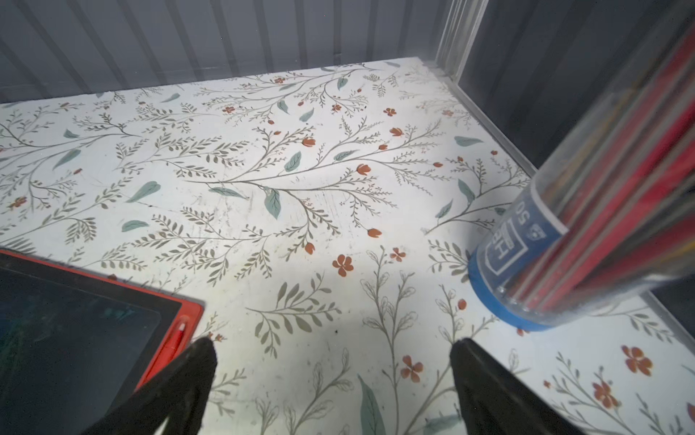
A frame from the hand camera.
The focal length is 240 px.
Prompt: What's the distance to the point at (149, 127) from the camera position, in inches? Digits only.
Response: 11.6

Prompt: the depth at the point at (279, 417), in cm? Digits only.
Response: 14.0

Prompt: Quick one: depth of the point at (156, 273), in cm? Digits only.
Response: 18.9

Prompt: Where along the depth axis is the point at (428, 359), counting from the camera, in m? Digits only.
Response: 0.158

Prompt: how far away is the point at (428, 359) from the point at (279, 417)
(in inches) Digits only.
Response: 3.8

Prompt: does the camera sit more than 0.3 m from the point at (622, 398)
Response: no

